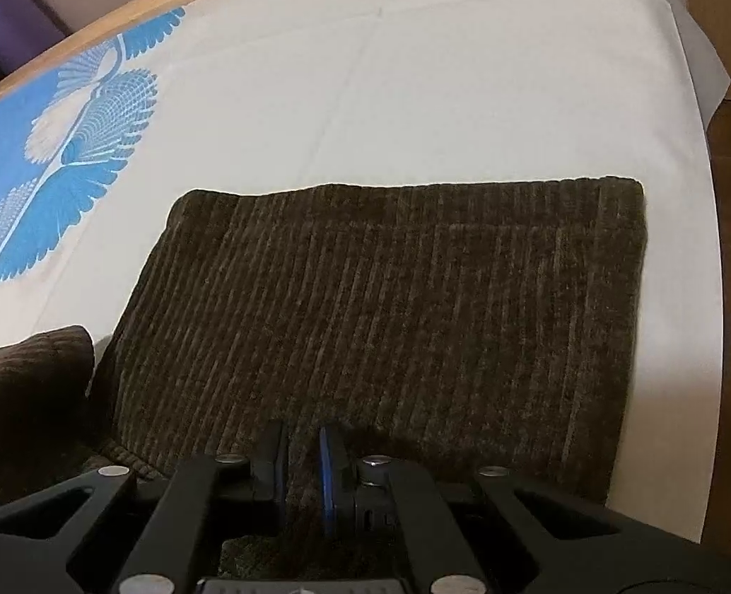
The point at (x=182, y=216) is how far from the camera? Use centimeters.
27.4 centimeters
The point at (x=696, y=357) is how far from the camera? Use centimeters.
15.2 centimeters
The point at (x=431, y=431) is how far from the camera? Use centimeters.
17.1 centimeters
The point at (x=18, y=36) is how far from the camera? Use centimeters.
92.9 centimeters
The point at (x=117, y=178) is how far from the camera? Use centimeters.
37.9 centimeters
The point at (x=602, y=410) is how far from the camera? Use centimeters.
14.9 centimeters
